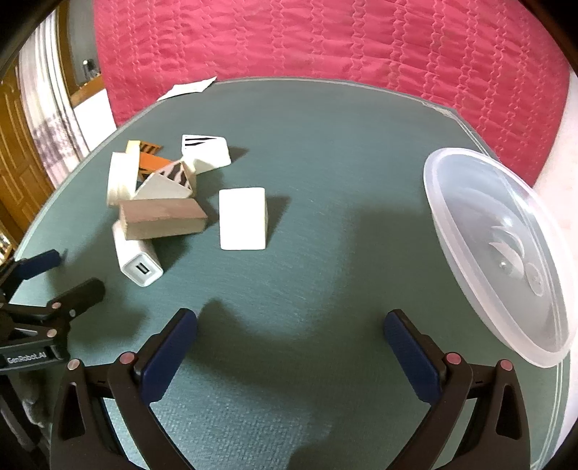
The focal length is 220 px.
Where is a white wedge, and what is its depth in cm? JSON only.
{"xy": [242, 218], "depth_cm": 13.7}
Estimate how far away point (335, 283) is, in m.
0.127
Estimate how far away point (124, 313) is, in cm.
11.4
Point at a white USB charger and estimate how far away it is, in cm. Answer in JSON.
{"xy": [137, 259], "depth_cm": 10.9}
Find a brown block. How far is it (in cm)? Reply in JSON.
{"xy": [162, 218], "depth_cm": 12.1}
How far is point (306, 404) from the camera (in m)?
0.088
